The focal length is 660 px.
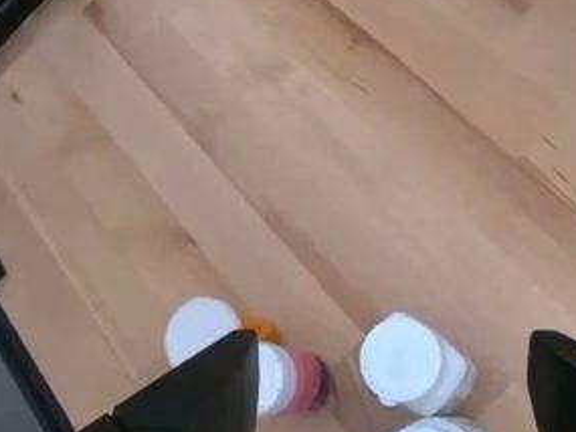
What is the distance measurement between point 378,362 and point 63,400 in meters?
0.27

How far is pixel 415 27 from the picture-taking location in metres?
0.44

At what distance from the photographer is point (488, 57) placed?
1.362ft

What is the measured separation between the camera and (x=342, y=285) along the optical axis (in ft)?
1.35

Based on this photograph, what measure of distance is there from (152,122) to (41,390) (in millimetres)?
212

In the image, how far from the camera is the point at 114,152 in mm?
514

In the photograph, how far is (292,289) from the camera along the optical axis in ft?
1.40

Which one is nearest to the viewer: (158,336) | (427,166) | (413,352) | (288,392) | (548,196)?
(413,352)

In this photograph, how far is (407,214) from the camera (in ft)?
1.34

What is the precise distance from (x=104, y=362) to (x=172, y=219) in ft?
0.36

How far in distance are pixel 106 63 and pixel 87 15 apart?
0.179 ft

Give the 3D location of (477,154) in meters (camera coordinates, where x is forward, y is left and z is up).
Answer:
(0.400, -0.118, 0.038)

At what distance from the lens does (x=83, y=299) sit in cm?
48.8

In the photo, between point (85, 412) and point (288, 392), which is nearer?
point (288, 392)

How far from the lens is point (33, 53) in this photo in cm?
57.8

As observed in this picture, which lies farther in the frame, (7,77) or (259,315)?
(7,77)

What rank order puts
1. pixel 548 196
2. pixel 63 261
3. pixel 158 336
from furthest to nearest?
pixel 63 261, pixel 158 336, pixel 548 196

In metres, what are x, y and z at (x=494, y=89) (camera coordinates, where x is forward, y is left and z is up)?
(0.408, -0.130, 0.079)

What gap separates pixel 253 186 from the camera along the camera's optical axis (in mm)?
457

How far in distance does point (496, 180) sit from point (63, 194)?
32.6cm

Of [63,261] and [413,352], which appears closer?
[413,352]

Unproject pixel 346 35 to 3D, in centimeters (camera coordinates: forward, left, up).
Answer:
(46.2, -4.2, 12.6)

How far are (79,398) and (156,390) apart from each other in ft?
1.38
